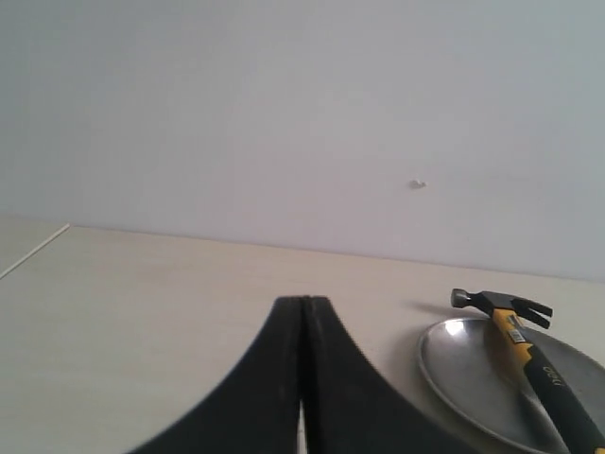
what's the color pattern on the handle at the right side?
orange and black sections

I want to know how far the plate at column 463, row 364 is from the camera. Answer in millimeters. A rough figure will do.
488 mm

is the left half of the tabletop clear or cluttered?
The left half of the tabletop is clear.

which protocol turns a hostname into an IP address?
DNS

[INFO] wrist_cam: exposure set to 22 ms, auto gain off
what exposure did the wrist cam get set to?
22 ms

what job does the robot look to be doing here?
probably picking up or placing a hammer

